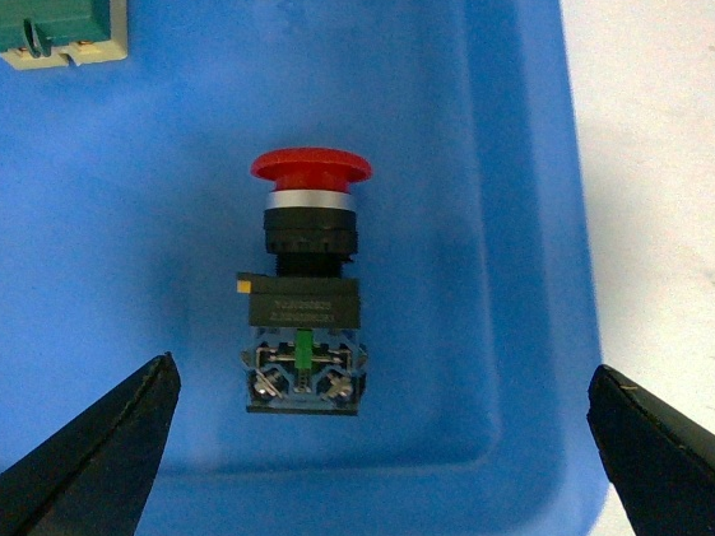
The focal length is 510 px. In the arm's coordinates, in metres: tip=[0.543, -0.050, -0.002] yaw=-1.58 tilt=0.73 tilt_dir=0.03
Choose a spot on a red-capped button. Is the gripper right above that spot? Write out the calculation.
Red-capped button: pixel (306, 290)
Going straight down, the gripper lands at: (364, 359)
Gap right in the picture ≈ -0.017 m
Gap up in the picture ≈ 0.020 m
Picture right, in the arm's axes = (cos(yaw), sin(yaw)) = (cos(-1.58), sin(-1.58)) = (-0.009, -1.000)
Picture up, in the arm's axes = (-sin(yaw), cos(yaw)) = (1.000, -0.009)
Move = gap right · picture right + gap up · picture up = -0.017 · (-0.009, -1.000) + 0.020 · (1.000, -0.009) = (0.020, 0.017) m
Target = tip + move = (0.543, -0.050) + (0.020, 0.017) = (0.563, -0.033) m
Distance to move = √(0.020² + 0.017²) = 0.026 m
Lined up (within 0.02 m)? 0.026 ≥ 0.02, so no
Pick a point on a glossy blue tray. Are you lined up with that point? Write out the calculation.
Glossy blue tray: pixel (483, 131)
Going straight down, the gripper lands at: (364, 359)
Gap right in the picture ≈ 0.042 m
Gap up in the picture ≈ 0.078 m
Picture right, in the arm's axes = (cos(yaw), sin(yaw)) = (cos(-1.58), sin(-1.58)) = (-0.009, -1.000)
Picture up, in the arm's axes = (-sin(yaw), cos(yaw)) = (1.000, -0.009)
Move = gap right · picture right + gap up · picture up = 0.042 · (-0.009, -1.000) + 0.078 · (1.000, -0.009) = (0.078, -0.043) m
Target = tip + move = (0.543, -0.050) + (0.078, -0.043) = (0.621, -0.093) m
Distance to move = √(0.078² + (-0.043)²) = 0.089 m
Lined up (within 0.02 m)? 0.089 ≥ 0.02, so no
